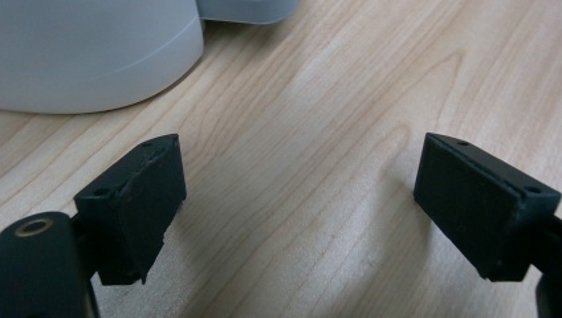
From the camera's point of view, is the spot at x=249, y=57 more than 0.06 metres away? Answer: yes
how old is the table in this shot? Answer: Can't tell the table's age from a photo.
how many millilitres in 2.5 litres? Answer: 2.5 litres is 2500 millilitres.
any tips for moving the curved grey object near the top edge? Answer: Support it from below, avoid scraping it
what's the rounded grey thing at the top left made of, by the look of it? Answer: Smooth plastic, most likely
